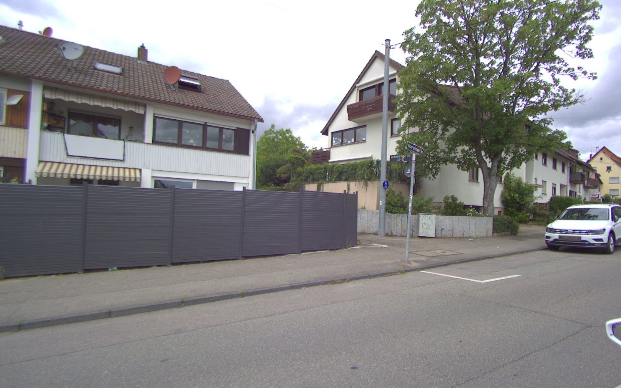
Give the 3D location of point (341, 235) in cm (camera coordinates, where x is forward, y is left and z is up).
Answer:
(1082, -97, -127)

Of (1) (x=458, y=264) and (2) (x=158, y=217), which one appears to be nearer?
(2) (x=158, y=217)

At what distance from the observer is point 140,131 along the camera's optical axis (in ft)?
46.8

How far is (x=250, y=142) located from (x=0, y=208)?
427 inches

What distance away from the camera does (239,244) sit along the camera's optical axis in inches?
345

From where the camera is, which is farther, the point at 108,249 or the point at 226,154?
the point at 226,154

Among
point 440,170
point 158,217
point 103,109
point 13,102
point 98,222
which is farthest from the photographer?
point 440,170

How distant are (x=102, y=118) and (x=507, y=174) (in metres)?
29.4

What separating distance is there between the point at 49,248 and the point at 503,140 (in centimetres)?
1638

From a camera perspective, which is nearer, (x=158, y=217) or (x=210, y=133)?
(x=158, y=217)

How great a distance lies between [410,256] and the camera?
926 cm

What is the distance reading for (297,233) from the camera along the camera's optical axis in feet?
31.9

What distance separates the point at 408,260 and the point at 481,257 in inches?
109

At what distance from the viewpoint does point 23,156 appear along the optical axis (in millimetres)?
11583

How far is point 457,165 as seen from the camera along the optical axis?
1827 centimetres

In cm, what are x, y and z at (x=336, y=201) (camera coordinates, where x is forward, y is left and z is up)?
(1062, -77, -16)

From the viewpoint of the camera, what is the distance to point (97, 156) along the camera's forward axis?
43.1ft

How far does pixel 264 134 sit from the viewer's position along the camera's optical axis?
1243 inches

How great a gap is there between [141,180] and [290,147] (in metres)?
18.2

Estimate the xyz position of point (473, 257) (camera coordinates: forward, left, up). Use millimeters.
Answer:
(9667, -4875, -1772)

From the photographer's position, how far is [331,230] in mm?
10546

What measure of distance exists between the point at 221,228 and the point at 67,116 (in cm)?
1071

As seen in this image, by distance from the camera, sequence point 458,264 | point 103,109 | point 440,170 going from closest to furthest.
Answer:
point 458,264, point 103,109, point 440,170
